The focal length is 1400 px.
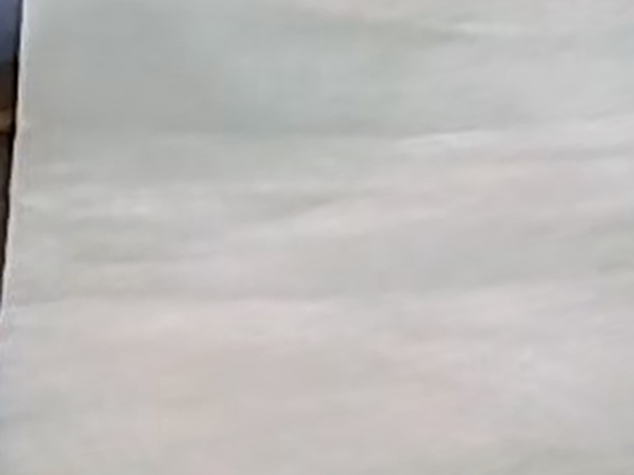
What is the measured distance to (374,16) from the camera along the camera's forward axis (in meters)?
1.101

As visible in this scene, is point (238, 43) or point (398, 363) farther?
point (238, 43)

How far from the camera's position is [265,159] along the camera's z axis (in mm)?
1070

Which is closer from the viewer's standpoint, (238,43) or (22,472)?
(22,472)

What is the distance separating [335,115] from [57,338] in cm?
27.3

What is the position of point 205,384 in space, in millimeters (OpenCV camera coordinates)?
(-74, 99, 967)

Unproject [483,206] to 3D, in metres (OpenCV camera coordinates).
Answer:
(0.121, -0.022, 1.018)

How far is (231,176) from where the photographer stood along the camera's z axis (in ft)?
3.482

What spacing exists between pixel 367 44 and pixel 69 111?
22.9cm

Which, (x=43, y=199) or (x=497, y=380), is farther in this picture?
(x=43, y=199)

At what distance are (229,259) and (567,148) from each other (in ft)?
0.878

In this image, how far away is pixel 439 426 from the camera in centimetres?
92.4

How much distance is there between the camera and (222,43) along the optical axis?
1080 mm

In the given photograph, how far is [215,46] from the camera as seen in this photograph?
1.080 m

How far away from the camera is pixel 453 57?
110.8 centimetres

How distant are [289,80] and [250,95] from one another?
32 millimetres

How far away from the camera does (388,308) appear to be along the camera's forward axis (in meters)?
0.995

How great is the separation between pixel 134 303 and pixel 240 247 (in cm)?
8.6

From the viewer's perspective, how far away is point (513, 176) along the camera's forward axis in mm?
1025

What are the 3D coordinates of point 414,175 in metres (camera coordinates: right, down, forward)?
(0.073, -0.047, 1.050)

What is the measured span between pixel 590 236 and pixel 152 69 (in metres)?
0.352
